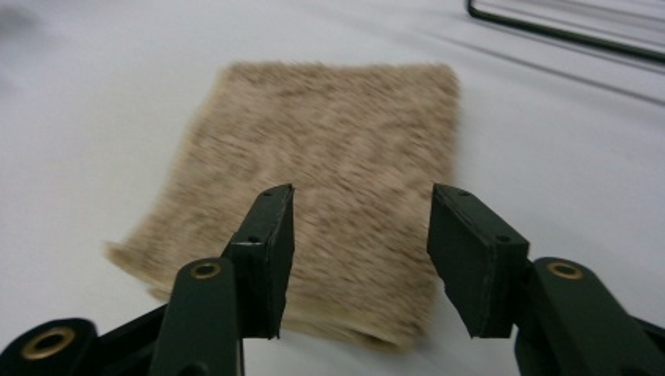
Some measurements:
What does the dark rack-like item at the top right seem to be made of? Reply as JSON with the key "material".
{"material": "metal wire"}
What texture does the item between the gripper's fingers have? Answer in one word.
Fluffy
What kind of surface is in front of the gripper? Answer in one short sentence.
It is a plain white surface.
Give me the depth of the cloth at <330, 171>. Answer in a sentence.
The depth is 0.166 metres.
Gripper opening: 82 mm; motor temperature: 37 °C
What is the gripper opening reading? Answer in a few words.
82 mm
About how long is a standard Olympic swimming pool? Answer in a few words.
50 metres
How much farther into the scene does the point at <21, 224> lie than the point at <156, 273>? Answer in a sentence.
Depth difference is 0.031 metres.
